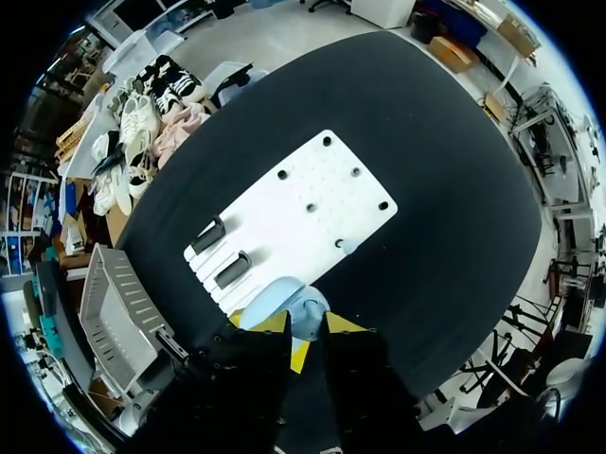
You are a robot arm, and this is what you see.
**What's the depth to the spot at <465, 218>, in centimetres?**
about 26.3 centimetres

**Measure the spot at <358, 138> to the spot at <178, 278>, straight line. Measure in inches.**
about 14.6 inches

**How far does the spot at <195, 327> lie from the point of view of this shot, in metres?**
about 0.286 metres

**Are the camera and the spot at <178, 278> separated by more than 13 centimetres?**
yes

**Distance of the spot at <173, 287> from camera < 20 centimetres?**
no

